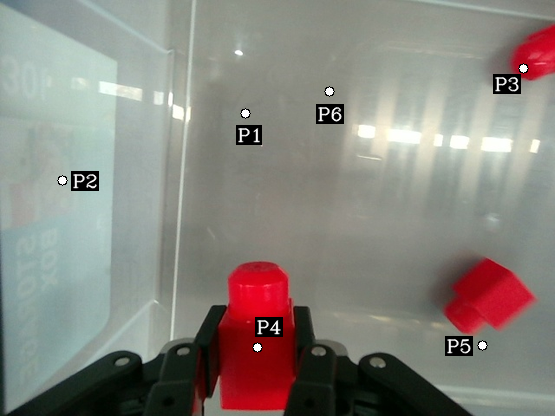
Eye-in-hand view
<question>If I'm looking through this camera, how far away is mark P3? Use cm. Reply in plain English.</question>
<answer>From the viewpoint of this photo, mark P3 is 23.6 cm away.</answer>
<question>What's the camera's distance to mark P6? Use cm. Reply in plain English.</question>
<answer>The range from the camera to mark P6 is 24.1 cm.</answer>
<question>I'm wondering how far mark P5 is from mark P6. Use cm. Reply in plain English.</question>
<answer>A straight line from mark P6 to mark P5 would be 24.7 cm long.</answer>
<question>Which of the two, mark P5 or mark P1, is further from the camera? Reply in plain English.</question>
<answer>Between mark P1 and mark P5, the one that lies farther from the camera is mark P5.</answer>
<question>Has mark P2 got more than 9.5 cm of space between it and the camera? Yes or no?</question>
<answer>Yes</answer>
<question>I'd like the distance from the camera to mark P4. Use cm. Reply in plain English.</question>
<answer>The camera depth at mark P4 is 13.5 cm.</answer>
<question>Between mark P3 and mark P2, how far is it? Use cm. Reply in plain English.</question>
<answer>A string stretched from mark P2 to mark P3 would measure 33.5 cm.</answer>
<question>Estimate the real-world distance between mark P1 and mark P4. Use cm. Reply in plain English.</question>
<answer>Mark P4 lies at a distance from mark P1 of about 16.6 cm.</answer>
